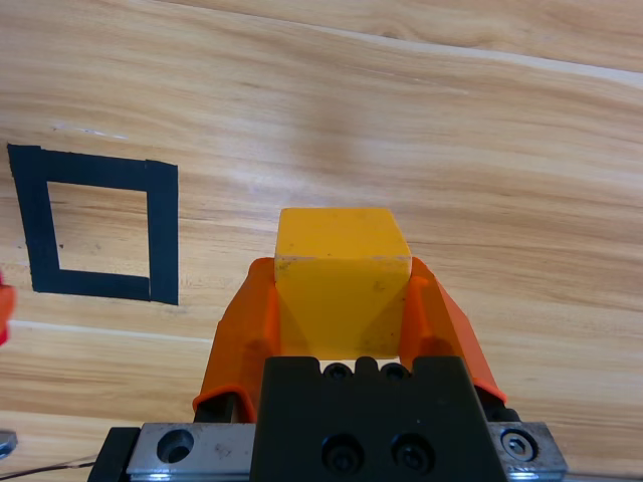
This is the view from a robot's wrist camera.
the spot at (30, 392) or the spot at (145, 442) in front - The spot at (145, 442).
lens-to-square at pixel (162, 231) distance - 26.1 cm.
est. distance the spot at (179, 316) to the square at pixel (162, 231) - 6.7 cm.
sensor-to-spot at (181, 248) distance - 26.7 cm.
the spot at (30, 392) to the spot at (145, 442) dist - 32.0 cm.
